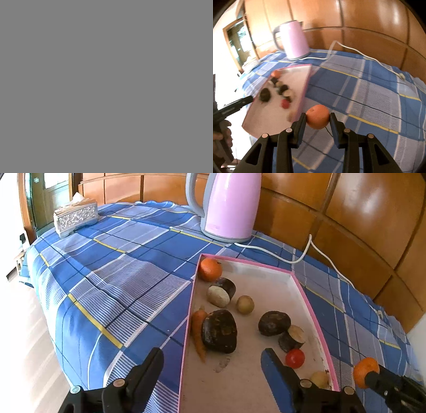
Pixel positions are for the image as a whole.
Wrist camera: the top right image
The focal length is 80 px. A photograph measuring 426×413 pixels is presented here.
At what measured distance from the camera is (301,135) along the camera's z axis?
0.079 meters

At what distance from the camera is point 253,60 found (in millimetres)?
555

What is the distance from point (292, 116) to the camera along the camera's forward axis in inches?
6.95

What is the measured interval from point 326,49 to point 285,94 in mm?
446

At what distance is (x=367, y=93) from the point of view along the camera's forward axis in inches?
8.83

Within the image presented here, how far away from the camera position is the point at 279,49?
0.420m

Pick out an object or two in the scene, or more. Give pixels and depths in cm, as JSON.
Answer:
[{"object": "kettle", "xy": [295, 41], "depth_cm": 37.4}, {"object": "tray", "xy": [304, 86], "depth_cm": 23.4}, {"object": "cloth", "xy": [366, 93], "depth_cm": 22.6}]

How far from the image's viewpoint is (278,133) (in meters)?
0.172

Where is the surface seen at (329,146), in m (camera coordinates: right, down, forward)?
(0.024, 0.110, 0.144)

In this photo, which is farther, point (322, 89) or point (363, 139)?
point (322, 89)

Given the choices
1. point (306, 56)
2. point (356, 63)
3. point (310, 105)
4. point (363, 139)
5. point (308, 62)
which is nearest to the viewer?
point (363, 139)

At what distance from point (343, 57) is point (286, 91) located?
333 mm

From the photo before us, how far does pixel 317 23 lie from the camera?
39.4 cm

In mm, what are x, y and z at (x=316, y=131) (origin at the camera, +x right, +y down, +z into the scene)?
(-2, 88, 170)

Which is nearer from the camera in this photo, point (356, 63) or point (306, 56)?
point (356, 63)

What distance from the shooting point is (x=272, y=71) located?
424 millimetres

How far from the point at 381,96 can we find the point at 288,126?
290 mm

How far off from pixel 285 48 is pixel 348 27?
0.389m
